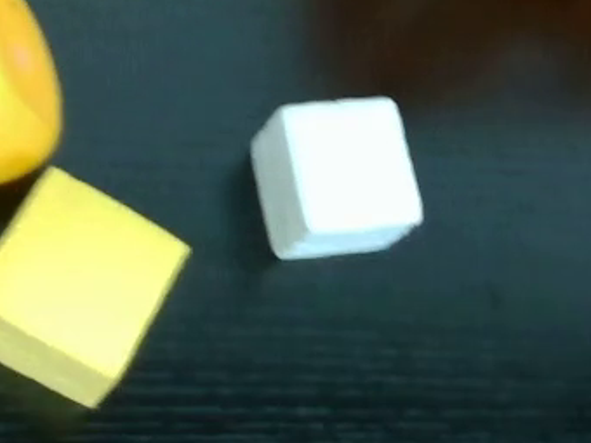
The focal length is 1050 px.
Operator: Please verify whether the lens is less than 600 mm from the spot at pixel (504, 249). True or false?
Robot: true
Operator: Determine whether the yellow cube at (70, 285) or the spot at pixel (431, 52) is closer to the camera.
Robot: the yellow cube at (70, 285)
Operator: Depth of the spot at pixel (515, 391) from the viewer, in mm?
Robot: ~302 mm
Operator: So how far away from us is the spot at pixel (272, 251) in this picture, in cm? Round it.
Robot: ~29 cm
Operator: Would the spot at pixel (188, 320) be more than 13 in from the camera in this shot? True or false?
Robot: false
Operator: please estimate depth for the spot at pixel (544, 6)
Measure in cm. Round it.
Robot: ~36 cm
